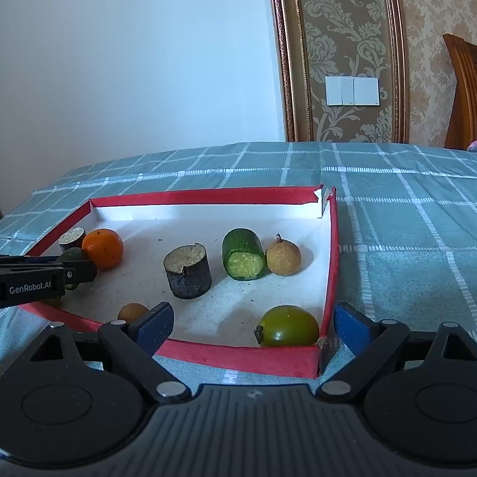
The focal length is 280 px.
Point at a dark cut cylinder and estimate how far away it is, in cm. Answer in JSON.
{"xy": [186, 266], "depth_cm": 19.8}
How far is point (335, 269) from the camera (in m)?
0.18
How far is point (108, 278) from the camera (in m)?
0.24
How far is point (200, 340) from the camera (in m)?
0.18
